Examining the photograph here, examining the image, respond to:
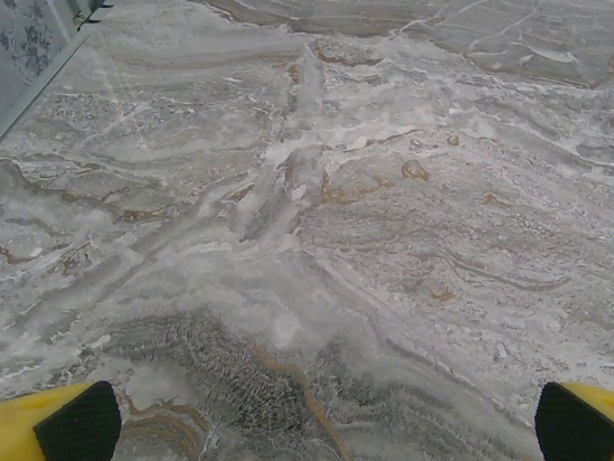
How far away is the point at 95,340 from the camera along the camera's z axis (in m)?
0.176

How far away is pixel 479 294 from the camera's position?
179mm

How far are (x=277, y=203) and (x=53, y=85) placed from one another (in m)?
0.194

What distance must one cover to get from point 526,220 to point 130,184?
7.83 inches

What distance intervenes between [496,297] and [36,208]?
0.224 meters

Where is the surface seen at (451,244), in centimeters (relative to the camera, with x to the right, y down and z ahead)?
(6.5, 0.6, 19.6)

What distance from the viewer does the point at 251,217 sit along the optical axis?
0.699 feet

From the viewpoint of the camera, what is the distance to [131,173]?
23.8 centimetres

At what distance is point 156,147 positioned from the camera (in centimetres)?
25.1

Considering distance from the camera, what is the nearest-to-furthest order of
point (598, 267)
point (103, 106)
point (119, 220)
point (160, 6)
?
point (598, 267)
point (119, 220)
point (103, 106)
point (160, 6)

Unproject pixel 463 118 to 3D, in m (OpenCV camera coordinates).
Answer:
(0.091, -0.065, 0.254)

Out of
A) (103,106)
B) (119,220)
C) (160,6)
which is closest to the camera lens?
(119,220)

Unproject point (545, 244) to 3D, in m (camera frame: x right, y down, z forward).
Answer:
(0.107, 0.006, 0.194)

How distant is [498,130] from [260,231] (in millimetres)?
147

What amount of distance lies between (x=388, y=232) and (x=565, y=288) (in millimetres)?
78

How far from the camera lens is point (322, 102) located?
0.271 metres

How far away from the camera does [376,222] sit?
207 millimetres

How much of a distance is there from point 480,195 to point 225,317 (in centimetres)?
13.5

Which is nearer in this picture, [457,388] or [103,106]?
[457,388]

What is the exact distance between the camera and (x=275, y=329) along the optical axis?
17.4cm

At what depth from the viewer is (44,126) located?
10.60 inches

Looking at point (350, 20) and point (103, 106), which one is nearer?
point (103, 106)

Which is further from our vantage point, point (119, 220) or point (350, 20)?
point (350, 20)
